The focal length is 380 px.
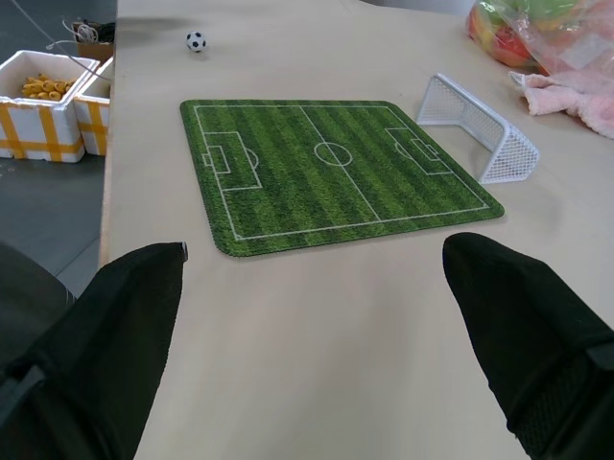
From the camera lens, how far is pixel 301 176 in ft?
0.970

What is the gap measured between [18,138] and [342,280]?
1.562 metres

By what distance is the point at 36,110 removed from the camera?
1274mm

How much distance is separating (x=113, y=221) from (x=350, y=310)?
153mm

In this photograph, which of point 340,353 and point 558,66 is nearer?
point 340,353

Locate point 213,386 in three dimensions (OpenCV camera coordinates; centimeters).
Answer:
(-4.0, 7.0, 16.7)

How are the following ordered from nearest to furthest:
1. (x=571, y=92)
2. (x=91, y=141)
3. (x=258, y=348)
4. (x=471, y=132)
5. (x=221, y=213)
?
(x=258, y=348), (x=221, y=213), (x=471, y=132), (x=571, y=92), (x=91, y=141)

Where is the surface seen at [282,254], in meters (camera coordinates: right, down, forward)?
(-0.012, 0.016, 0.233)

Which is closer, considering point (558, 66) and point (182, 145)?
point (182, 145)

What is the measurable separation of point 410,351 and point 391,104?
12.27 inches

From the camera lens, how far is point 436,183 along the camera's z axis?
1.053 feet

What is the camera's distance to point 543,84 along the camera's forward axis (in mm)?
540

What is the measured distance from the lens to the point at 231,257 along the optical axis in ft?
0.738

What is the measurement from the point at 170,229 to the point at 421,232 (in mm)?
171

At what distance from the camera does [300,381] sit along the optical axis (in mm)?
175

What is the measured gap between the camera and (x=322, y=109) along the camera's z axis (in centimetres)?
38.9

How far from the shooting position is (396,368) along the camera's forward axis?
187 millimetres

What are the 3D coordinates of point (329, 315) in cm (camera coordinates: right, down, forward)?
(1.5, 4.7, 20.4)

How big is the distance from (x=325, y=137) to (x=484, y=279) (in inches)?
11.09

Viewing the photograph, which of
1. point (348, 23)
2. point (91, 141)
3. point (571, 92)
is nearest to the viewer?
point (571, 92)

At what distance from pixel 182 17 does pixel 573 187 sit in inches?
20.89

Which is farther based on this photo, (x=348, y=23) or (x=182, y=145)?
(x=348, y=23)

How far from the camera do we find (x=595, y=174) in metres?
0.387
